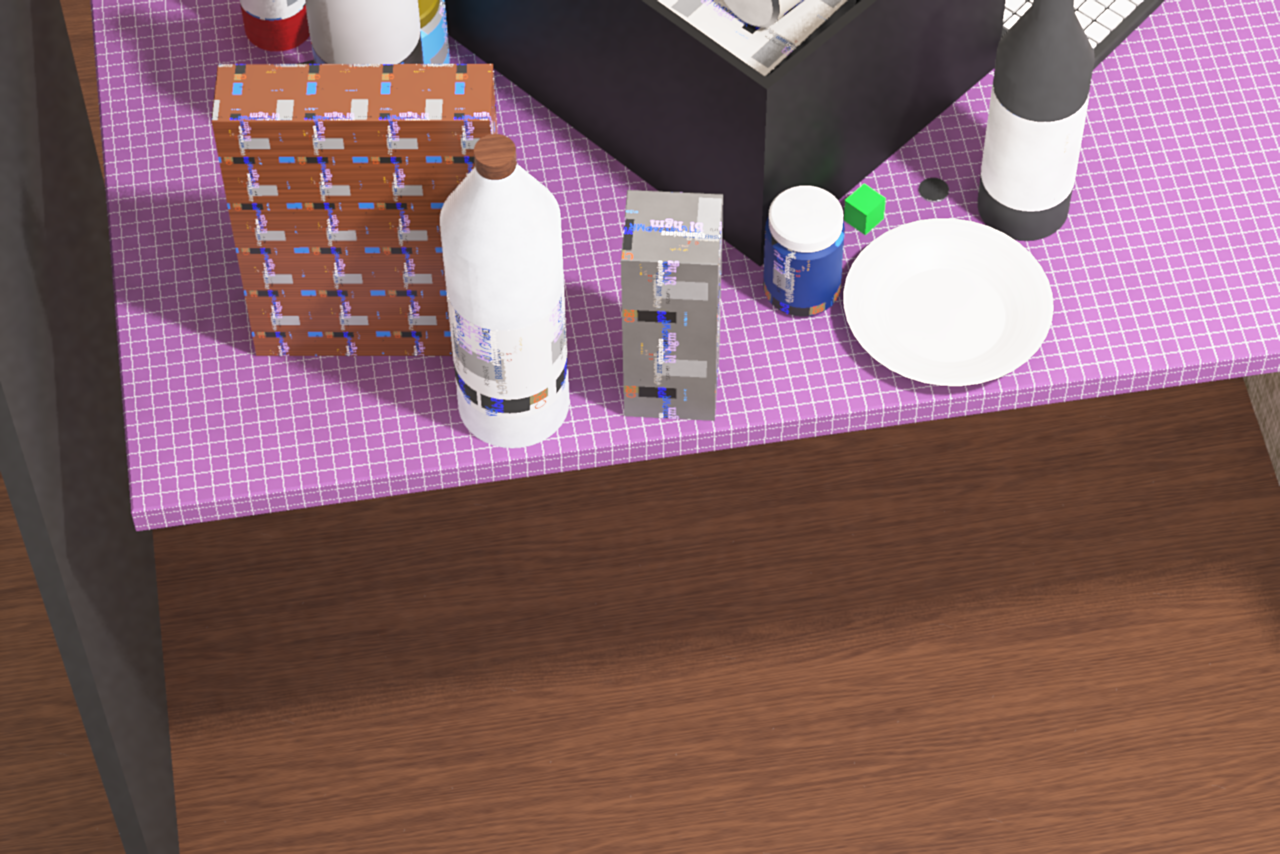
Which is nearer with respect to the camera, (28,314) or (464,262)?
(464,262)

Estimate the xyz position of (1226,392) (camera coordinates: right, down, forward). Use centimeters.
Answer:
(66.4, -3.9, 344.3)

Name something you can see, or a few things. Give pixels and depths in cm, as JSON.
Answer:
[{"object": "plate", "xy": [948, 302], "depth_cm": 245.8}, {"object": "bottle", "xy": [506, 299], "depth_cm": 222.8}]

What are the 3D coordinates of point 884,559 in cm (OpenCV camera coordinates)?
(26.7, 14.5, 332.1)

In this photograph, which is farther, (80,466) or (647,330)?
(80,466)

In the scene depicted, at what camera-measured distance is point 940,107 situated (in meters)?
2.568

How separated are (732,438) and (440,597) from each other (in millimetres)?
953

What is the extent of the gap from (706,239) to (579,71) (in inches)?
12.41

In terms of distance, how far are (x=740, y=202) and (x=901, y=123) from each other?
17.6cm

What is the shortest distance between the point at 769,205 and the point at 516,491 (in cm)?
100.8

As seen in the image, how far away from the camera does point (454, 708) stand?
3220 mm

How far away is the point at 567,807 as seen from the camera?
3152 mm

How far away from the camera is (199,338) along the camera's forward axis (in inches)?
96.44

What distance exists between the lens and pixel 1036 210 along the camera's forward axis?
2.465 meters

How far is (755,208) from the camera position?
95.72 inches

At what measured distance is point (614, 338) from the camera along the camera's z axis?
2446 mm

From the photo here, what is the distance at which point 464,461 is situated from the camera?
7.806 ft
